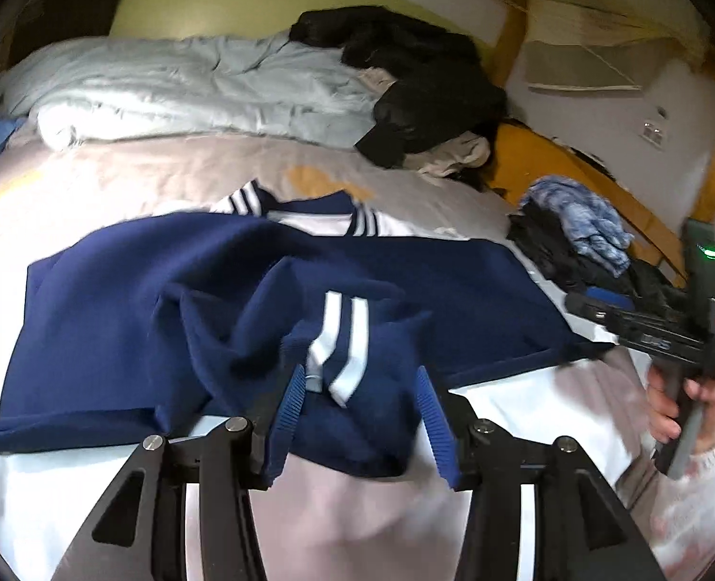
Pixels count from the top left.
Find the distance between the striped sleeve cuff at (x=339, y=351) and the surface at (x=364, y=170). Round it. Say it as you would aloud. Forty-six centimetres
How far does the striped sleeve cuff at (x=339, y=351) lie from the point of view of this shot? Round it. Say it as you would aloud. Seventeen centimetres
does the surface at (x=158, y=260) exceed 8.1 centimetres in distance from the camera Yes
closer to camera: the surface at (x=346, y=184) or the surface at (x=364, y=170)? The surface at (x=346, y=184)
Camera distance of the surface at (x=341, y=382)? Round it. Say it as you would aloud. Sixteen centimetres
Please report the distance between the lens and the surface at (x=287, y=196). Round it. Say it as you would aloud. Thirty-seven centimetres
